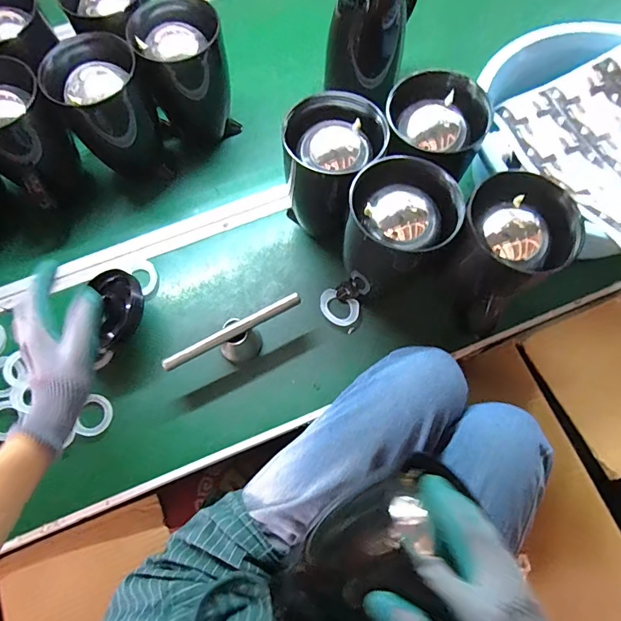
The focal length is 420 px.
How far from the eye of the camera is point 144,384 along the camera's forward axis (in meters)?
0.59

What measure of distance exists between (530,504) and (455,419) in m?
0.11

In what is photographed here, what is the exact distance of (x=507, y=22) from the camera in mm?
888

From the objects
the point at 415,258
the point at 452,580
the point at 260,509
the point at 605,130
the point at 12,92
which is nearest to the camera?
the point at 452,580

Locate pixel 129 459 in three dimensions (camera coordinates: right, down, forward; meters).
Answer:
(-0.252, 0.209, 0.564)

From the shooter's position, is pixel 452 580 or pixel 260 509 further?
pixel 260 509

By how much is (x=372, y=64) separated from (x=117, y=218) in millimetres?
495

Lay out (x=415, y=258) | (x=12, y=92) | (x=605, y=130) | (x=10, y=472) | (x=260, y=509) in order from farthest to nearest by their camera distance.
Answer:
(x=605, y=130) > (x=12, y=92) > (x=415, y=258) > (x=260, y=509) > (x=10, y=472)

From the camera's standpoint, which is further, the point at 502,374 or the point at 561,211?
the point at 502,374

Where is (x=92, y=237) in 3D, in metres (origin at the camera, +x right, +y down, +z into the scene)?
(-0.370, -0.122, 0.697)

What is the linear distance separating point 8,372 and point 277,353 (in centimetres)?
37.9

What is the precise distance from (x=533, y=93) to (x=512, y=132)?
0.08m

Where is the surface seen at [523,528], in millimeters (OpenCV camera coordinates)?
(215, 222, 422)

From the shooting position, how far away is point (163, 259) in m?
0.66

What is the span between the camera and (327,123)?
54.3 centimetres

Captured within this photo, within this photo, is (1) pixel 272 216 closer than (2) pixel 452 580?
No

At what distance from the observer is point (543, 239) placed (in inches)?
19.58

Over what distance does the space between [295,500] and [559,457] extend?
0.35m

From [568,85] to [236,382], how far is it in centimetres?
68.6

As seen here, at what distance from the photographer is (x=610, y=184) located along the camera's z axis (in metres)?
0.60

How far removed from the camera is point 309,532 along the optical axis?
388 mm

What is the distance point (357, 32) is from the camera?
0.66 metres

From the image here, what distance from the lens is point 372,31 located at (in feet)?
2.17
